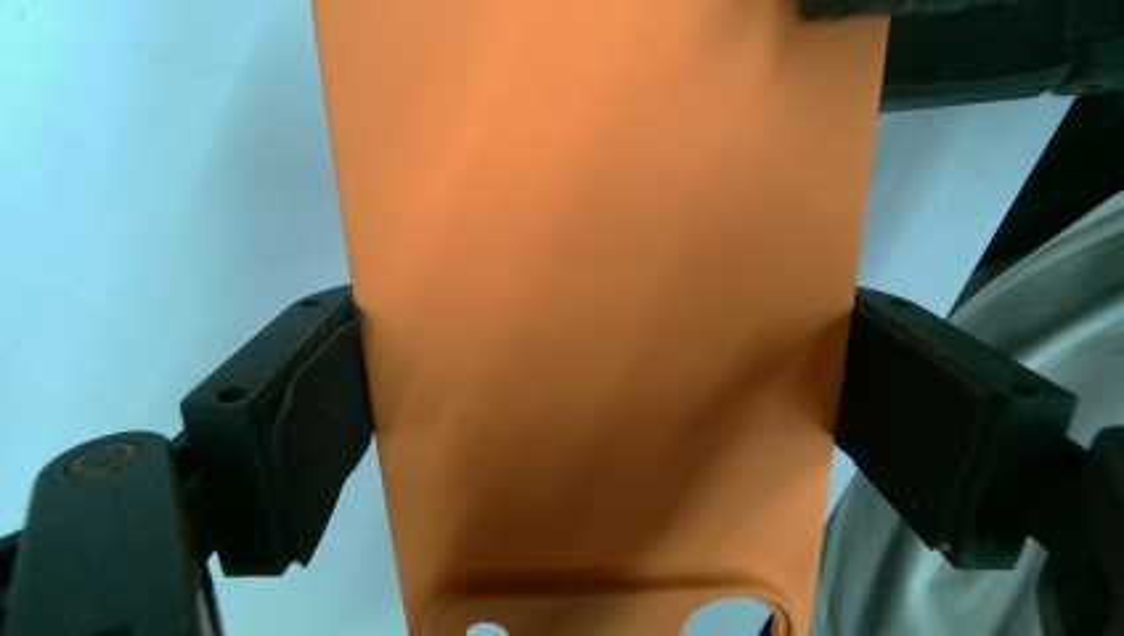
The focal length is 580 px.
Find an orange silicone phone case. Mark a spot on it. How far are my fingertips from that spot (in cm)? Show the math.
Where the fingertips would meet: pixel (587, 293), depth ≈ 10.8 cm
Orange silicone phone case: pixel (597, 303), depth ≈ 7.9 cm
Forward = object depth − fingertip depth = 7.9 − 10.8 = -2.9 cm
Right of the fingertips ≈ 0.0 cm
Down from the fingertips ≈ 0.3 cm
Distance = √(forward² + right² + down²) = √((-2.9)² + 0.0² + 0.3²) = 2.9 cm
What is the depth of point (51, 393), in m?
0.144
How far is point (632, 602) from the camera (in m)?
0.093
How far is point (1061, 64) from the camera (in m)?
0.086
